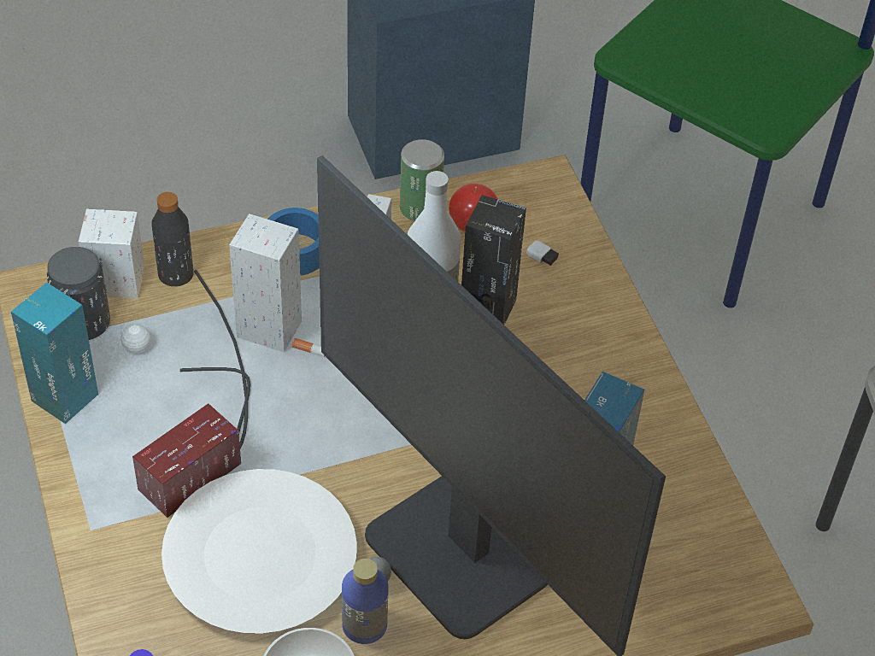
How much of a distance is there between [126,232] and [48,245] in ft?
4.112

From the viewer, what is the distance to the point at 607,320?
2612 millimetres

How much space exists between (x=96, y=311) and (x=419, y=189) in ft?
1.718

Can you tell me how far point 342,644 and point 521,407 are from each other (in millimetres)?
454

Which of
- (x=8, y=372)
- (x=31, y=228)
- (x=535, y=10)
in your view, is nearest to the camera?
(x=8, y=372)

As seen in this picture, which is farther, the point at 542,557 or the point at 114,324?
the point at 114,324

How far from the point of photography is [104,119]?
3.979m

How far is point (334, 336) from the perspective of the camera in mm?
2301

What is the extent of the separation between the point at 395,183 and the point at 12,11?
1082 mm

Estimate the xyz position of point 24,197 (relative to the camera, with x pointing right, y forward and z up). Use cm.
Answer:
(-90.2, 381.0, 28.5)

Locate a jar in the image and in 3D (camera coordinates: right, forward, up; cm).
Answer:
[82, 285], at (-50.0, 245.9, 6.0)

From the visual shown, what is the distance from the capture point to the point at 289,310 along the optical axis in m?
2.510

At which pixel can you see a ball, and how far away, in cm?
(136,338), 250.7 cm

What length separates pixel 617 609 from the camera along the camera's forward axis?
6.626 ft

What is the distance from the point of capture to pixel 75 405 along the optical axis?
2.448 metres

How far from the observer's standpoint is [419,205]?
8.844 ft

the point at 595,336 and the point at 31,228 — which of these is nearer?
the point at 595,336

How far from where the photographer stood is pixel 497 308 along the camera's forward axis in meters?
2.557

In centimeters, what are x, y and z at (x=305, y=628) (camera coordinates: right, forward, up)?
(-16.9, 222.7, -38.4)
